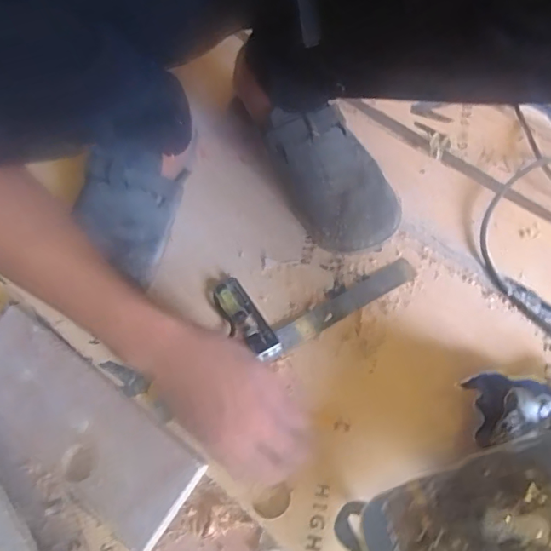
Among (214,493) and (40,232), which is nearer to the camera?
(40,232)

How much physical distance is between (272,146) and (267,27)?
0.397ft

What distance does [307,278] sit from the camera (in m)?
0.553

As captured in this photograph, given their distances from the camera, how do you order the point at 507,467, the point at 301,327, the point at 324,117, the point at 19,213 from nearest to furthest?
1. the point at 507,467
2. the point at 19,213
3. the point at 301,327
4. the point at 324,117

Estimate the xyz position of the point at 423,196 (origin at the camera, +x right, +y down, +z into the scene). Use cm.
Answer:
(17.8, -9.4, 60.4)

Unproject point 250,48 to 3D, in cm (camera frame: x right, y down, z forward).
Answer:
(-2.4, -23.3, 54.1)

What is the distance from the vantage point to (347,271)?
0.553 metres

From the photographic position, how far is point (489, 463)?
1.150ft

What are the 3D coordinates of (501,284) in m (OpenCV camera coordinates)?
(0.239, 0.009, 0.523)

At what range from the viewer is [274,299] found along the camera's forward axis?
539 millimetres

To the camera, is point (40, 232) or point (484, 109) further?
point (484, 109)

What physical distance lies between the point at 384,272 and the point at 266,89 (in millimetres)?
230

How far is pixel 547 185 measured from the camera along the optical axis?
0.606 m

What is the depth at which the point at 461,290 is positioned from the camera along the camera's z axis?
0.528 m

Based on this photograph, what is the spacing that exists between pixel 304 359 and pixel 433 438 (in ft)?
0.466

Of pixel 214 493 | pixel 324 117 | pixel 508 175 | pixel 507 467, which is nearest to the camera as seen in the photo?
pixel 507 467

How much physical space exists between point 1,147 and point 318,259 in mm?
343

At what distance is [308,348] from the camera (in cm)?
50.5

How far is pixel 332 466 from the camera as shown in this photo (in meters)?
0.440

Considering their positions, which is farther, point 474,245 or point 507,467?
point 474,245

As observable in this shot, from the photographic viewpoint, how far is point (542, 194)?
1.966 feet

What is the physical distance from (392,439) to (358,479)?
0.047m

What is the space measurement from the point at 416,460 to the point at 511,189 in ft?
1.150
